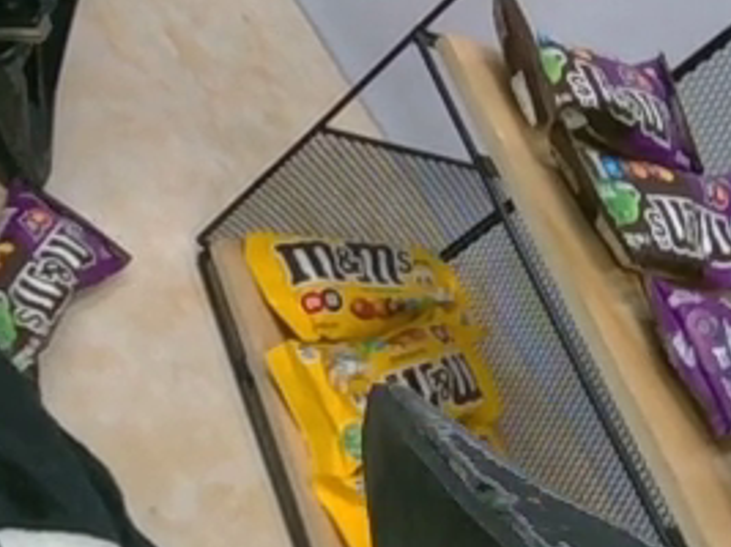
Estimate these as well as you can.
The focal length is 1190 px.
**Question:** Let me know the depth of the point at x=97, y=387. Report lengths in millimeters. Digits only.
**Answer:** 484

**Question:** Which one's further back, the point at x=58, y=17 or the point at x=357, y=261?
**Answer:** point at x=357, y=261

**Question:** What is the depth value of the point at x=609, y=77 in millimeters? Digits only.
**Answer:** 508

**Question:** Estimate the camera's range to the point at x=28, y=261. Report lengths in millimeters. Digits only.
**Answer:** 461

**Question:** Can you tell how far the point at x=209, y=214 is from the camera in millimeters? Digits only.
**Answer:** 598

